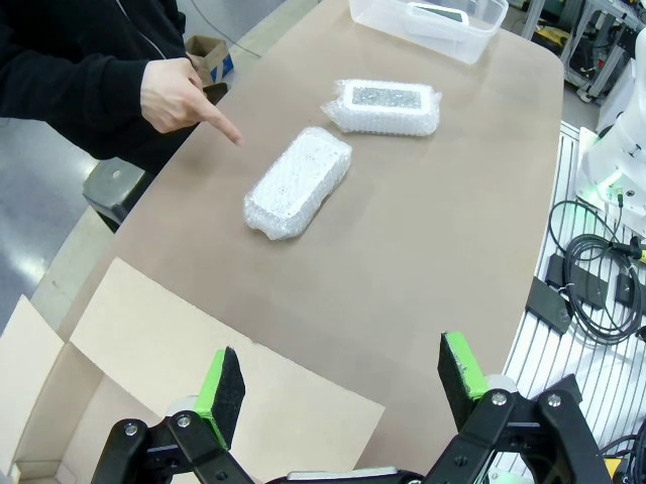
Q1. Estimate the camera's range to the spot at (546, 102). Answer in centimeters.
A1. ~59.8 cm

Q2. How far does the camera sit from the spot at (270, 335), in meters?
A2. ~0.454 m

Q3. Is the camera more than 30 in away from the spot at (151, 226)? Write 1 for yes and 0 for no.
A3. 0

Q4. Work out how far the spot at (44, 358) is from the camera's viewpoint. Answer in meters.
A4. ~0.339 m

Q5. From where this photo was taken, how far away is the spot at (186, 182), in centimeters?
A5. ~55.3 cm

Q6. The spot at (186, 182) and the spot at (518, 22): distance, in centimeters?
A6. ~264.2 cm

